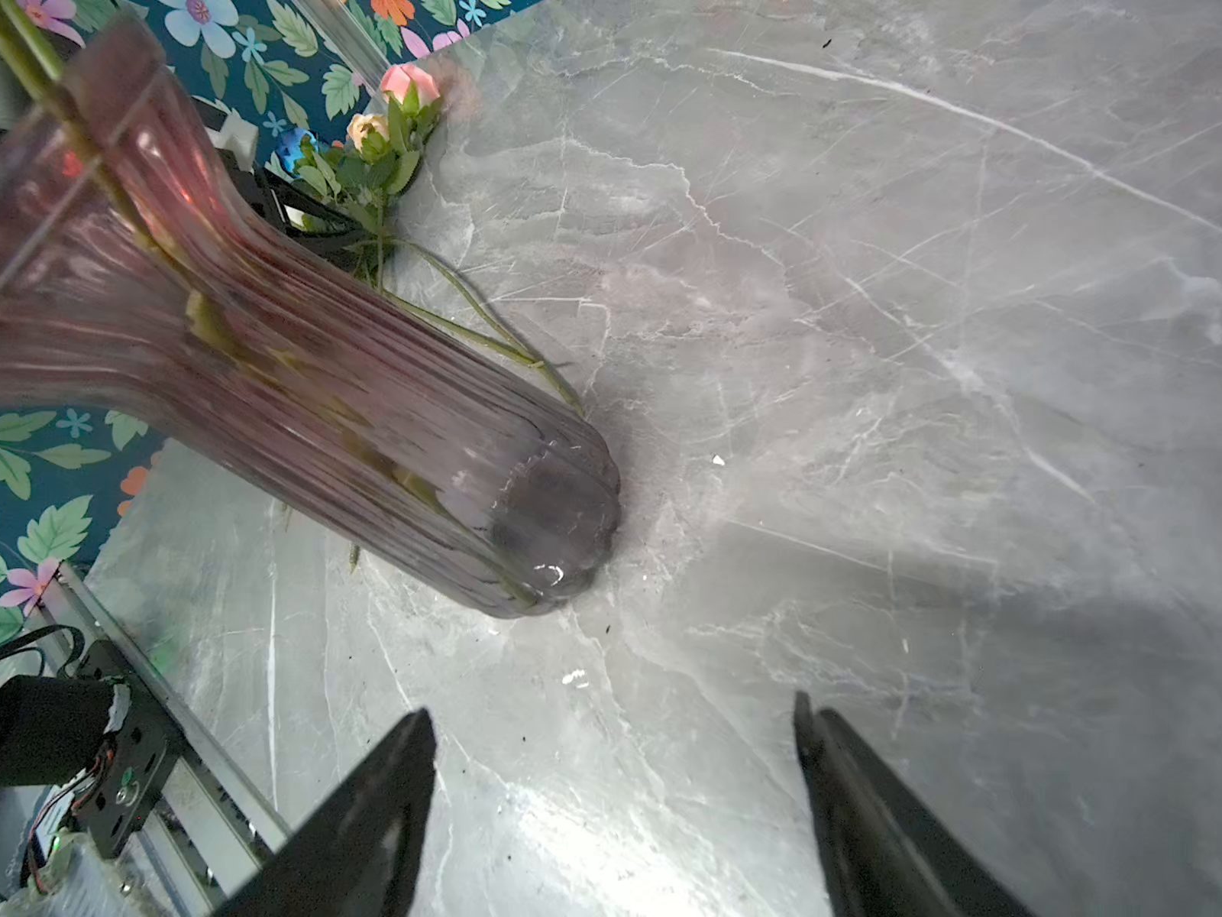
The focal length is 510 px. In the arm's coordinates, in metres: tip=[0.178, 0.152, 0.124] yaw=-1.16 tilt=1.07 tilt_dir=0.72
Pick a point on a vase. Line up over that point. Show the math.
Vase: at (28, 303)
Where the gripper would land: (766, 754)
Offset right in the image ~ -0.076 m
Offset up in the image ~ 0.065 m
Image right, in the arm's axes = (cos(yaw), sin(yaw)) = (cos(-1.16), sin(-1.16)) = (0.399, -0.917)
Image up, in the arm's axes = (-sin(yaw), cos(yaw)) = (0.917, 0.399)
Move = offset right * image right + offset up * image up = -0.076 * (0.399, -0.917) + 0.065 * (0.917, 0.399) = (0.029, 0.096) m
Target = tip + move = (0.178, 0.152) + (0.029, 0.096) = (0.207, 0.248) m
Length of the move = sqrt(0.029**2 + 0.096**2) = 0.100 m
Lined up before moving (within 0.02 m)? 0.100 >= 0.02, so no
